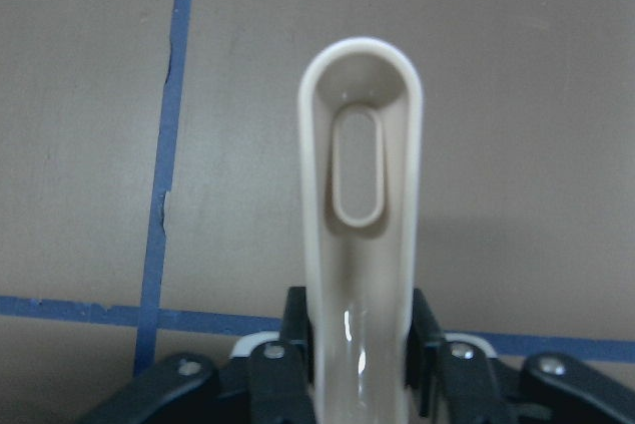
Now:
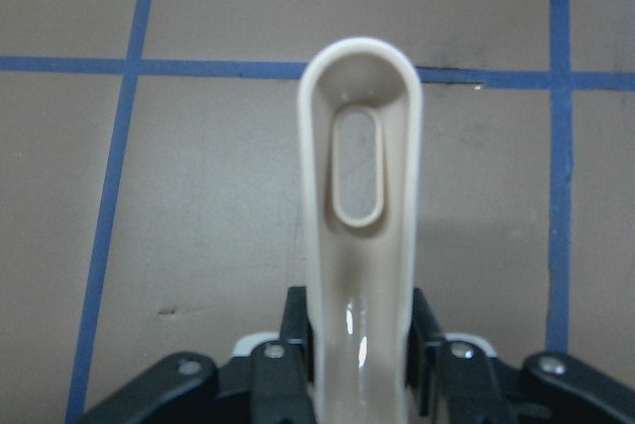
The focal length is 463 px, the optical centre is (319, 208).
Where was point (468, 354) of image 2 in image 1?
on the gripper
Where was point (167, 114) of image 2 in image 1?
out of view
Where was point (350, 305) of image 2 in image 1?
moved
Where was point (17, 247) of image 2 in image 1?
out of view
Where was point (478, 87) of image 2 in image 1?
out of view
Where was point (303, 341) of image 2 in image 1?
on the gripper
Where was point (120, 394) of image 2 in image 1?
on the gripper
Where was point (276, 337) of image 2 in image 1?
on the gripper
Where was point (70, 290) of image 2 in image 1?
out of view
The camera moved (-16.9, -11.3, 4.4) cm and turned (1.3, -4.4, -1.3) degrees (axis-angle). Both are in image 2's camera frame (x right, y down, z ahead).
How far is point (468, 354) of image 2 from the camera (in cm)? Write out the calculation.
Same point in image 1: it moves with the camera, so can't triangulate
Depth by eye ≈ 10.4 cm
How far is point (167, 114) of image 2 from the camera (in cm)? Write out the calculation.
Same point in image 1: out of view, so can't triangulate
Depth by eye ≈ 27.7 cm
